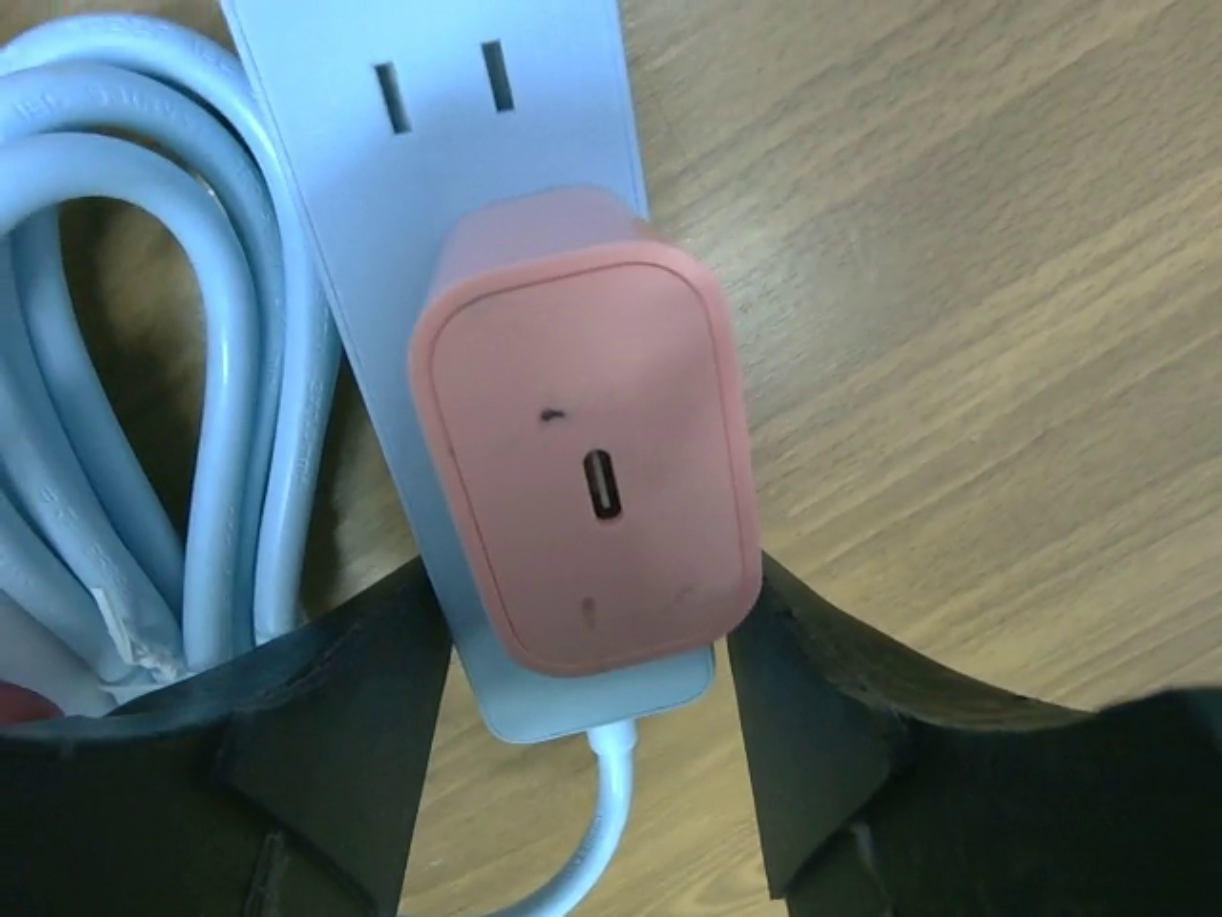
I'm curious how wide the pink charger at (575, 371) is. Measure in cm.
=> 3.0 cm
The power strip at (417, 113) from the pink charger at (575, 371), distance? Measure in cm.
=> 4.4 cm
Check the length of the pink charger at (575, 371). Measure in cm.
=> 5.5 cm
